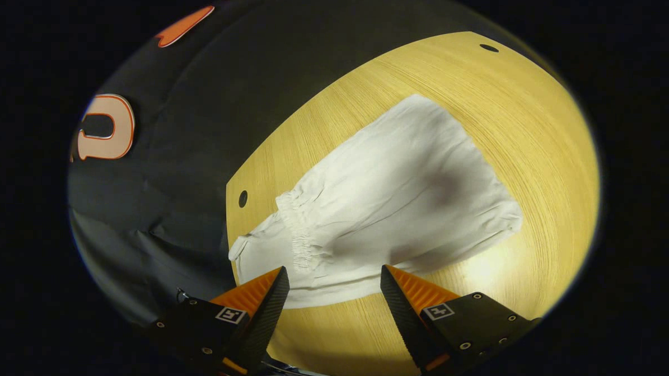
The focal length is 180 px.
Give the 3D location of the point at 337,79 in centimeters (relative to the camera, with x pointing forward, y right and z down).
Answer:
(37.3, 0.9, -30.9)

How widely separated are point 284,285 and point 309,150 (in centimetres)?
29.6

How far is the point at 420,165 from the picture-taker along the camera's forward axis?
0.597 feet

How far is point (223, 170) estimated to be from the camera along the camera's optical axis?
518 mm

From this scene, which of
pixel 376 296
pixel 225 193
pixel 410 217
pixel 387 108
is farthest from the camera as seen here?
pixel 225 193

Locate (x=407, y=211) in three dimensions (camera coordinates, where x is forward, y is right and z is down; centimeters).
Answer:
(17.0, 7.4, 2.6)

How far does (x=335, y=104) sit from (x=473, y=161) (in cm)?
31.2

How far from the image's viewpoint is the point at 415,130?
197 millimetres

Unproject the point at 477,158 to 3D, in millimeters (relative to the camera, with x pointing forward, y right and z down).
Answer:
(147, 155, -38)

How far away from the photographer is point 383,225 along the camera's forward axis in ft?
0.60

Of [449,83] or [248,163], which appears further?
[248,163]

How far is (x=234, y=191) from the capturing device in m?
0.52

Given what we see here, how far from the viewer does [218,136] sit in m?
0.40

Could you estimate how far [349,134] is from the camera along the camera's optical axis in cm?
30.9

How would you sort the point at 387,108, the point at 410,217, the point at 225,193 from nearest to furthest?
the point at 410,217 < the point at 387,108 < the point at 225,193

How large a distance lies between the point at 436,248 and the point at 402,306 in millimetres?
92

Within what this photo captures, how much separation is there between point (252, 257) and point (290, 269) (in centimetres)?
13.8

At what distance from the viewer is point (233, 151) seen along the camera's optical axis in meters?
0.47

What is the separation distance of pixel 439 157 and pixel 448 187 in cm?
4.0

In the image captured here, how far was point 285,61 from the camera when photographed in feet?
0.91

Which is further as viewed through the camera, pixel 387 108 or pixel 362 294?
pixel 387 108

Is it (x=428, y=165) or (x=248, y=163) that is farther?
(x=248, y=163)

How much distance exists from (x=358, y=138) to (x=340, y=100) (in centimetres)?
16.5
